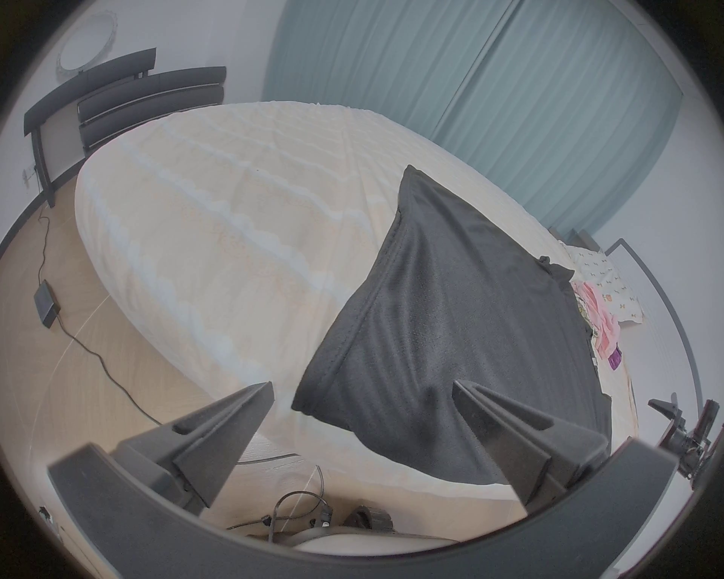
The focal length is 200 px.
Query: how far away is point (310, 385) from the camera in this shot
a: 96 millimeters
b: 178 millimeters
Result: a
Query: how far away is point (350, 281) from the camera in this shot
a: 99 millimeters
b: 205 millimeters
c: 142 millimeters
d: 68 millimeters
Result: c
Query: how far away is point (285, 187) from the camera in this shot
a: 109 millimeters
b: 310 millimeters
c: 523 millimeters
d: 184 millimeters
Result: d
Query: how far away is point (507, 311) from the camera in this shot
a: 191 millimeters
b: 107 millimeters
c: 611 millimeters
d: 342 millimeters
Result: a
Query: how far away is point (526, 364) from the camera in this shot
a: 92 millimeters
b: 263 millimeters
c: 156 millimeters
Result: c
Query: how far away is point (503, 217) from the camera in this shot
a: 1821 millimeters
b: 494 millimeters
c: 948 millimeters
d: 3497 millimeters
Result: b
